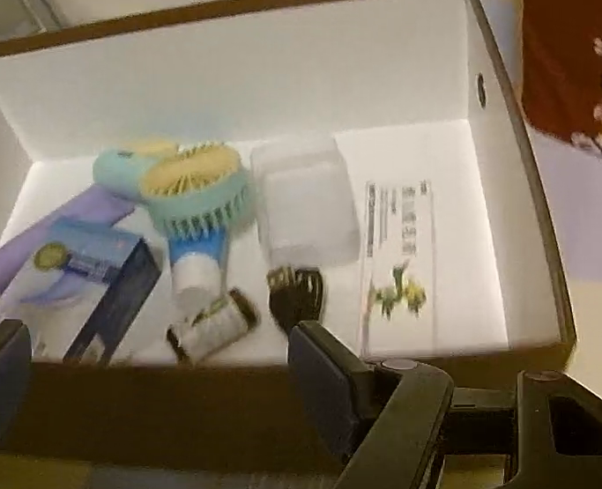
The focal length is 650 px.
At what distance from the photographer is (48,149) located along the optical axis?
0.480 meters

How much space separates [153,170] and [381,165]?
0.148 meters

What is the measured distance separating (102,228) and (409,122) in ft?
0.713

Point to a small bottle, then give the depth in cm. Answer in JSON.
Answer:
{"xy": [215, 324], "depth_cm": 35.4}

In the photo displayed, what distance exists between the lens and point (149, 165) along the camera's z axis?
0.410 meters

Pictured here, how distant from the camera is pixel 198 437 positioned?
276 mm

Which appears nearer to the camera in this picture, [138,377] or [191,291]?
[138,377]

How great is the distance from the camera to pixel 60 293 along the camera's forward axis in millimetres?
353

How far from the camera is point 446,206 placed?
0.401 m

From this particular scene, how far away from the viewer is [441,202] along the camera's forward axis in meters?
0.404

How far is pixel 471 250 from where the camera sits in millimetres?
379

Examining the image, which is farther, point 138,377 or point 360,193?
point 360,193

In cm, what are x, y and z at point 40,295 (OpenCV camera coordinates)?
(-14.6, 3.1, 35.4)

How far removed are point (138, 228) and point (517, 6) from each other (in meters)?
0.285

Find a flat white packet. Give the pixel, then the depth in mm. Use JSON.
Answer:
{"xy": [405, 263], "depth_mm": 350}

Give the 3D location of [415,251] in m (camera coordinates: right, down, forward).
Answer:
(0.062, 0.004, 0.354)

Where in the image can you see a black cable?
(299, 289)

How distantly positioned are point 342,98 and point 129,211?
0.164 meters

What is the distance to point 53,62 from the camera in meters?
0.413

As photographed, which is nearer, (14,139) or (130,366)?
(130,366)

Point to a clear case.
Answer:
[303,205]
